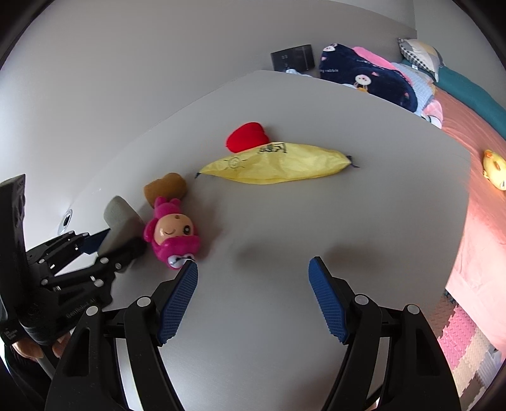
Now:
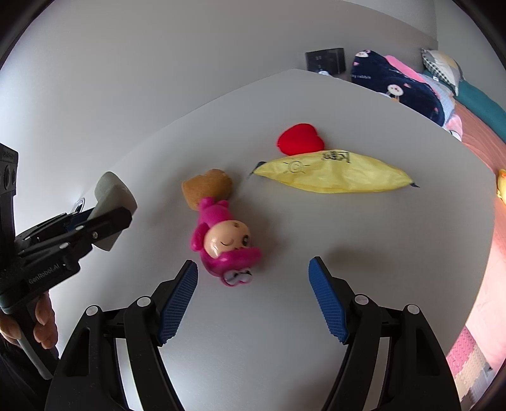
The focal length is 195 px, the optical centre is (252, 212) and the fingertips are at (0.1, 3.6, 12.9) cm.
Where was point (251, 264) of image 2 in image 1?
[193, 250]
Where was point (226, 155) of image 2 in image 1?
[185, 159]
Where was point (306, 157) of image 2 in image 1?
[245, 153]
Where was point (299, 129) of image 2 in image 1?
[246, 128]
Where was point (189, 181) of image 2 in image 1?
[149, 185]
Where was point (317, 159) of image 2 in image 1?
[253, 153]
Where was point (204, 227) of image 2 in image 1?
[155, 221]
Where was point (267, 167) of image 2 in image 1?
[211, 165]
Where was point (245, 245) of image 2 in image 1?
[186, 234]
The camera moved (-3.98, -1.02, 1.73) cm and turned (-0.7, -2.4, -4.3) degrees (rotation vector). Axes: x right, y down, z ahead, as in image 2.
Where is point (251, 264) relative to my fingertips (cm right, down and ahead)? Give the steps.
Same point in image 1: (193, 250)
Lens distortion: too large to triangulate
Depth: about 11.6 cm
Right of the camera = (x - centre x) * depth / focal length = (251 - 252) * 11.6 / 195 = -0.1 cm
Down from the camera = (y - centre y) * depth / focal length = (264 - 212) * 11.6 / 195 = 3.1 cm
From the fingertips = (right, down, depth) - fingertips = (-0.1, 3.1, 11.6) - (0.1, 3.6, 12.9) = (-0.2, -0.5, -1.3) cm
Between the fingers? yes
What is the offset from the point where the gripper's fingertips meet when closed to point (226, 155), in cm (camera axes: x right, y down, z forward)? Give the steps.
Same point in image 1: (185, 159)
Lens distortion: too large to triangulate
Depth: about 21.8 cm
Right of the camera: about -3.0 cm
Down from the camera: about -6.7 cm
From the fingertips = (right, down, depth) - fingertips = (-3.0, -6.7, 21.8) - (0.1, 3.6, 12.9) = (-3.1, -10.3, 8.9) cm
Between the fingers? no
